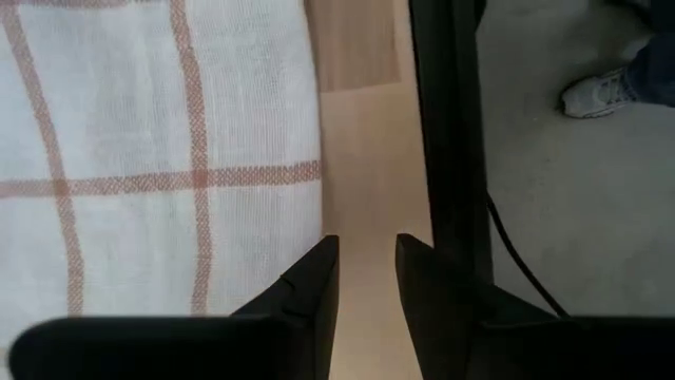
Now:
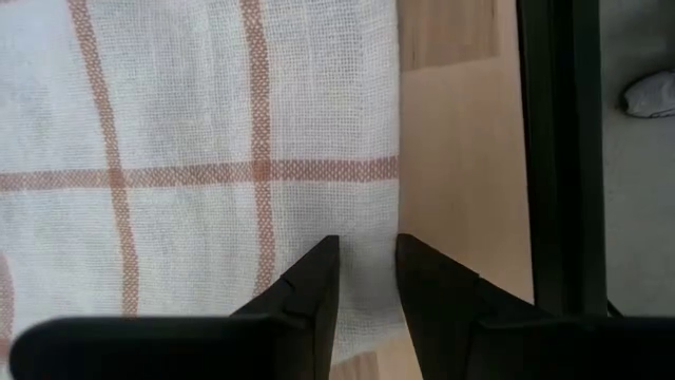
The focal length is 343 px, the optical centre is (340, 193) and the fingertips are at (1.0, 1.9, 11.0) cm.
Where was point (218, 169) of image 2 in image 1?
[159, 178]
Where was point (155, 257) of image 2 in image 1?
[100, 261]
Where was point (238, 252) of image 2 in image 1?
[179, 253]
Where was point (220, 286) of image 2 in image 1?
[162, 286]
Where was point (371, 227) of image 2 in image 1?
[296, 226]
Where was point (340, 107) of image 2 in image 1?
[267, 120]
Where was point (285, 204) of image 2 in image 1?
[221, 208]
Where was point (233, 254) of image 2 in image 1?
[174, 255]
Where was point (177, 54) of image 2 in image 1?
[116, 74]
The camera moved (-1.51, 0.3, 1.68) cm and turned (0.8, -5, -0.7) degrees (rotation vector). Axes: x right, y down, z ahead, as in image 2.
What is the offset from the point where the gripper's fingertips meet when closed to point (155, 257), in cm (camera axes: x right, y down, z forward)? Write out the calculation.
Match in image 1: (100, 261)
Lens distortion: small, but the point shifts too little to triangulate reliably
Estimated depth ~ 12.1 cm
Right of the camera = (x - centre x) * depth / focal length = (155 - 340) * 12.1 / 343 = -6.5 cm
Down from the camera = (y - centre y) * depth / focal length = (257 - 193) * 12.1 / 343 = 2.3 cm
Offset = (right, down, depth) - fingertips = (-6.5, 2.3, 12.1) - (1.0, 1.9, 11.0) = (-7.5, 0.4, 1.1) cm
Between the fingers? no
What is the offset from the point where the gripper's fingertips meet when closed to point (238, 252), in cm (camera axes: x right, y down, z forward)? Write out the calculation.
Match in image 1: (179, 253)
Lens distortion: small
Corrected for the turn = (179, 253) rotated by (-0.8, 5, 0.7) degrees = (213, 254)
Disparity in x = 213 - 238 = -25 px
Pixels from centre = 213 - 340 = -127 px
Depth = (focal length * move right - pixels from centre * move ahead) / disparity = (343 * (-1.51) - (-127) * 1.68) / (-25) = (-517.93 - (-213.36)) / (-25) = -304.57 / (-25) = 12.2 cm
Right of the camera = (x - centre x) * depth / focal length = (238 - 340) * 12.2 / 343 = -3.6 cm
Down from the camera = (y - centre y) * depth / focal length = (252 - 193) * 12.2 / 343 = 2.1 cm
Offset = (right, down, depth) - fingertips = (-3.6, 2.1, 12.2) - (1.0, 1.9, 11.0) = (-4.6, 0.2, 1.2) cm
Between the fingers? maybe
